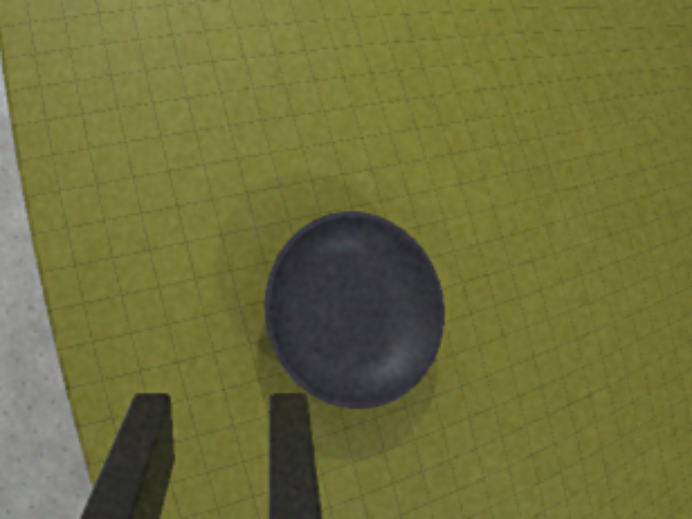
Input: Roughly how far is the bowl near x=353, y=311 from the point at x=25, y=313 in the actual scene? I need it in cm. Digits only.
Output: 85.1
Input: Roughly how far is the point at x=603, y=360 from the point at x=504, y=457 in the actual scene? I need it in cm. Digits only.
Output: 10.7
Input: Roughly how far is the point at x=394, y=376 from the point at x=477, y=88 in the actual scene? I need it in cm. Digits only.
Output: 20.6
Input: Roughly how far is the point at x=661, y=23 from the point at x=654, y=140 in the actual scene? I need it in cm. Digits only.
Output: 12.7
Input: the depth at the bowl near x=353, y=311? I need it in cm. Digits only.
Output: 39.4
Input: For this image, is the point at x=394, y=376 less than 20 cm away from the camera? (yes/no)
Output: No
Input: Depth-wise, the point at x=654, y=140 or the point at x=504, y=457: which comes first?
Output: point at x=504, y=457
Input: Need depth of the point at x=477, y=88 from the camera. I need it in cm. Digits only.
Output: 46.4
